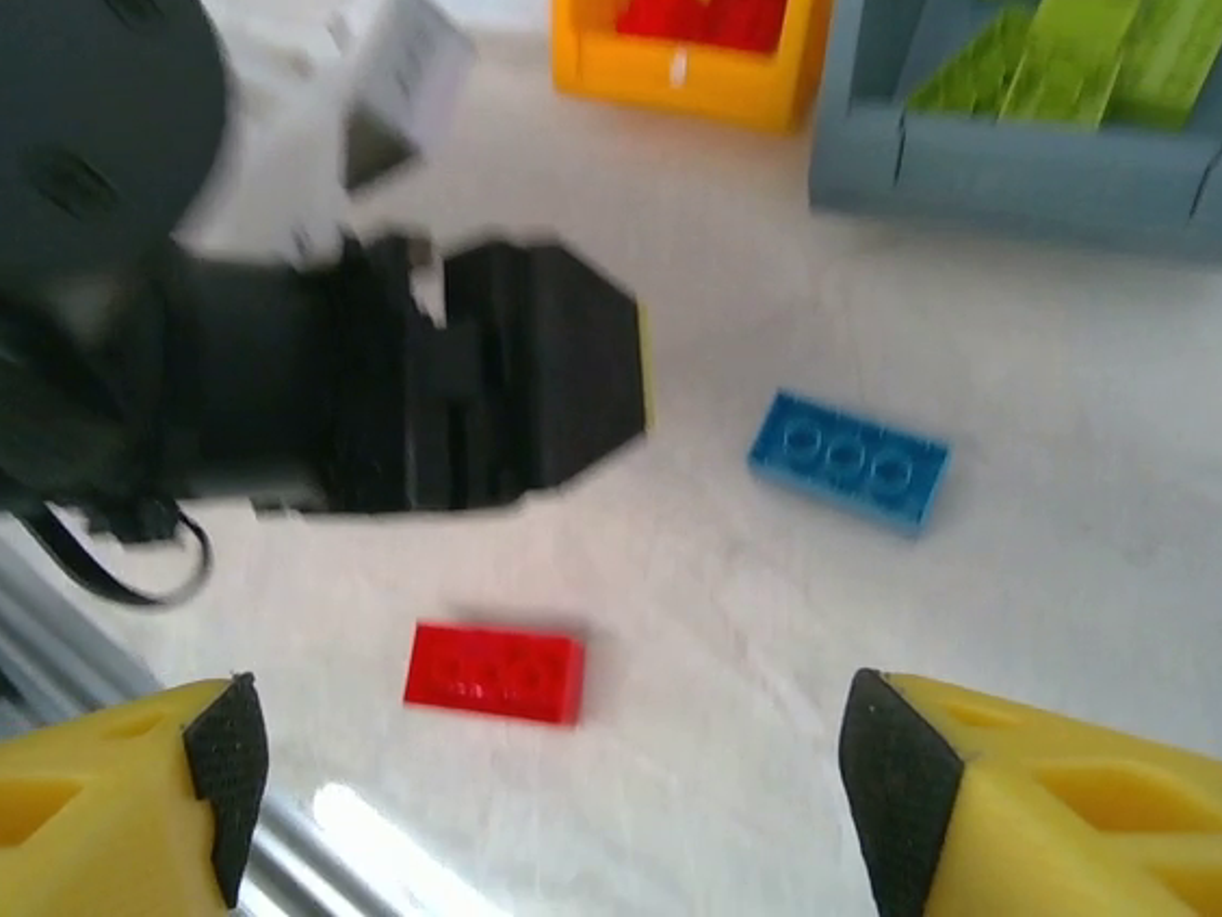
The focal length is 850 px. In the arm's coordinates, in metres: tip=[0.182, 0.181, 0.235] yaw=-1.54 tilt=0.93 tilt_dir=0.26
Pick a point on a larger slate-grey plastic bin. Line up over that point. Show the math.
Larger slate-grey plastic bin: pixel (1127, 189)
Where the gripper would land: (754, 772)
Gap right in the picture: about 0.143 m
Gap up in the picture: about 0.169 m
Picture right, in the arm's axes = (cos(yaw), sin(yaw)) = (cos(-1.54), sin(-1.54)) = (0.031, -1.000)
Picture up, in the arm's axes = (-sin(yaw), cos(yaw)) = (1.000, 0.031)
Move = gap right * picture right + gap up * picture up = 0.143 * (0.031, -1.000) + 0.169 * (1.000, 0.031) = (0.173, -0.138) m
New position = tip + move = (0.182, 0.181) + (0.173, -0.138) = (0.355, 0.043) m
Distance to move = sqrt(0.173^2 + (-0.138)^2) = 0.221 m
Lined up to begin with (within 0.02 m)? 0.221 >= 0.02, so no
